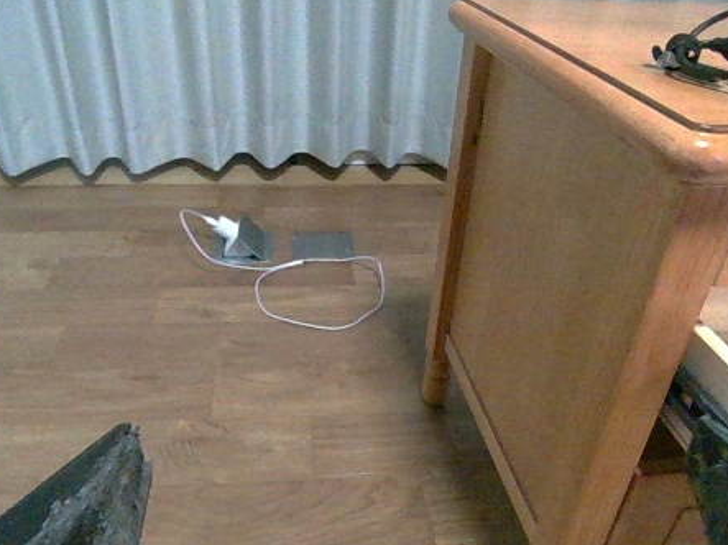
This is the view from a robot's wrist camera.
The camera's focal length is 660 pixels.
> Measure how much further back pixel (405, 471) is relative to pixel (610, 174).
Estimated 0.42m.
> Pixel (561, 514) and pixel (58, 110): which is further from the camera?
pixel (58, 110)
> Give me the depth of pixel (13, 166).
About 1.57m from the camera.
> Checking: how far is pixel (130, 284) from my camera right now?
Approximately 1.23m.
> what is distance of pixel (5, 276) to the camera
Its depth is about 1.23m.
> How far apart, point to point, are pixel (561, 514) and pixel (130, 284)?
I get 0.95m.
